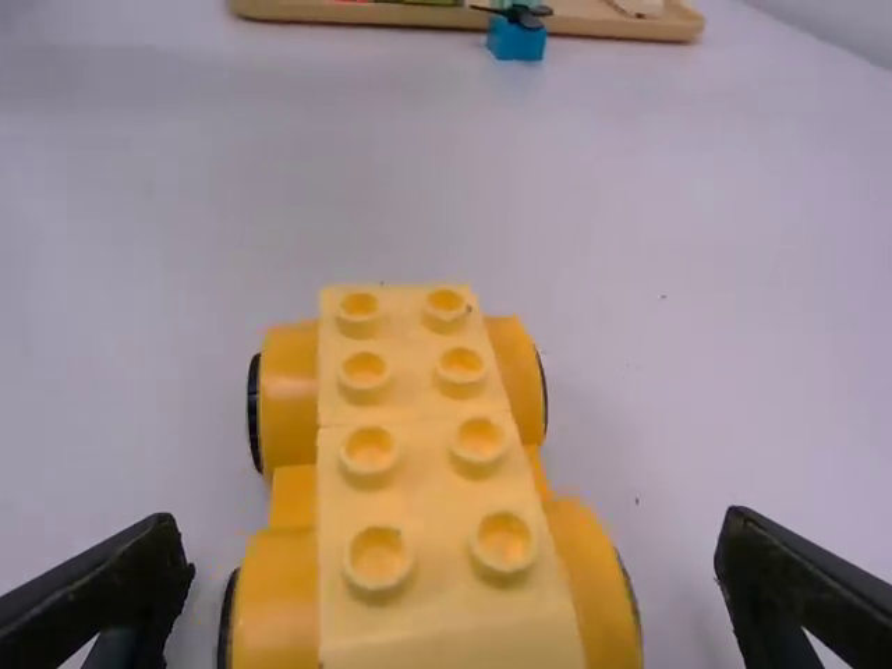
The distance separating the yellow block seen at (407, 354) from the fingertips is 33 millimetres.
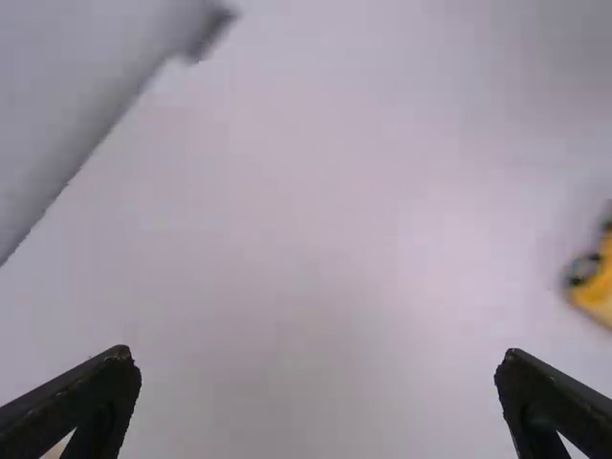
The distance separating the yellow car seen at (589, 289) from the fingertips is 236 millimetres.
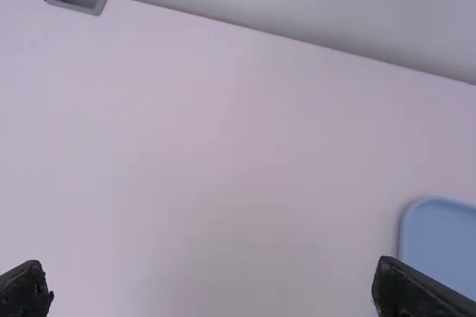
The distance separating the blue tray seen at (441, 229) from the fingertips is 279 millimetres.
